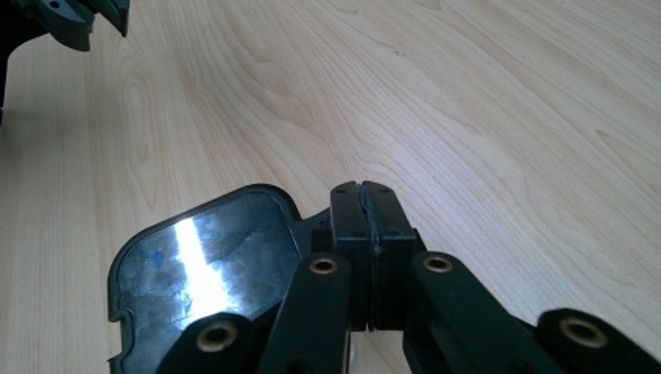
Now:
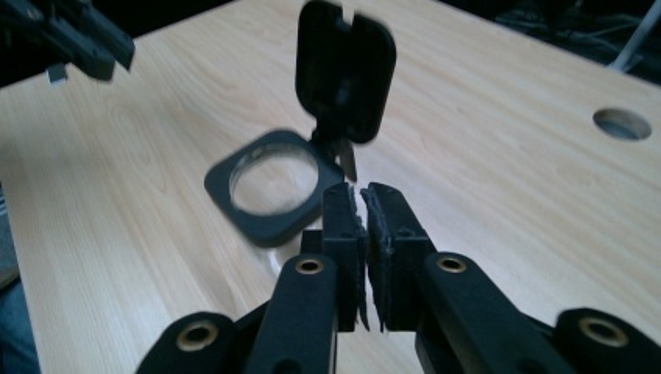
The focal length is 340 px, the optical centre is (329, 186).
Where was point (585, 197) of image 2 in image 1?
out of view
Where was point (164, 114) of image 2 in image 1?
[178, 91]
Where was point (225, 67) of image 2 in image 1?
[263, 29]
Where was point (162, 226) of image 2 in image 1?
hidden
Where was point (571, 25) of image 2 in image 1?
out of view
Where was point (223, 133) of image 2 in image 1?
[238, 128]
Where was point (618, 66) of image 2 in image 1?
out of view
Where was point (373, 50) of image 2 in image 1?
moved
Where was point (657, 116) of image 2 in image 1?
out of view
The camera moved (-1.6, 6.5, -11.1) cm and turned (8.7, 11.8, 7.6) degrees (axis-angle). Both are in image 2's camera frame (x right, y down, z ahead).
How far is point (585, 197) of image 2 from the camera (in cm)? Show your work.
Match in image 1: out of view, so can't triangulate
Depth: about 28.9 cm
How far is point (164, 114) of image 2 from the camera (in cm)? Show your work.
Match in image 1: (178, 91)
Lens distortion: small
Corrected for the turn = (178, 91) rotated by (-8.7, -11.8, -7.6) degrees = (81, 164)
Shift in x = 81 - 164 = -83 px
Pixels from centre = 81 - 329 = -248 px
Depth = (focal length * move right - pixels from centre * move ahead) / shift = (340 * (-1.6) - (-248) * (-11.1)) / (-83) = (-544 - 2752.8) / (-83) = -3296.8 / (-83) = 39.7 cm
